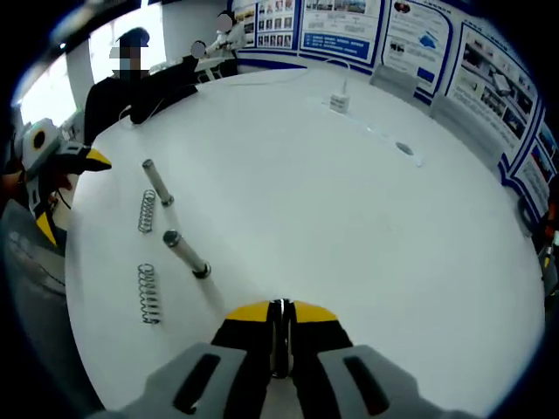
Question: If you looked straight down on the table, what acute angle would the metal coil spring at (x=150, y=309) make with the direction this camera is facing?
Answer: 21 degrees

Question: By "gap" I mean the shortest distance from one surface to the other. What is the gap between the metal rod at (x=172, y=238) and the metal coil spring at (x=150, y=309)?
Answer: 4.0cm

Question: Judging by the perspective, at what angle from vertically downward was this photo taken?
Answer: 38 degrees

